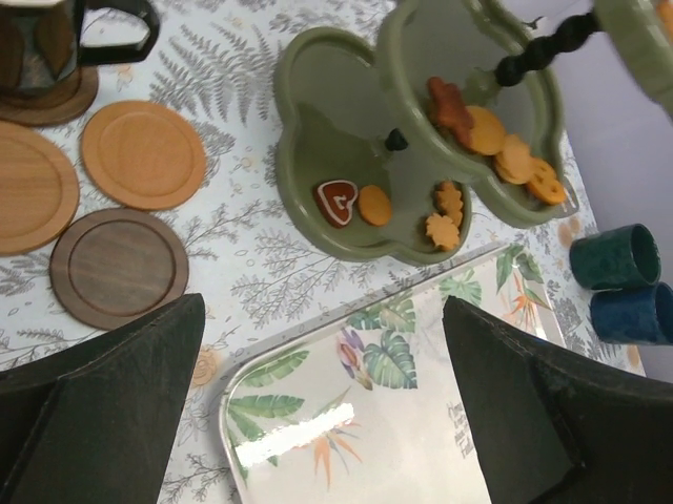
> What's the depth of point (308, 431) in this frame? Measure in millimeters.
About 341 mm from the camera.
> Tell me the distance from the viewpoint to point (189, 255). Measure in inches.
I'd estimate 12.8 in.
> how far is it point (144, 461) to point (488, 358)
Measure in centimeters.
The distance is about 9.2 cm.
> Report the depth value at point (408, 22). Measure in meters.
Its depth is about 0.291 m.
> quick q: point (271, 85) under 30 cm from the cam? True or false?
false
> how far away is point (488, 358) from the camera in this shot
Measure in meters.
0.109 m from the camera.
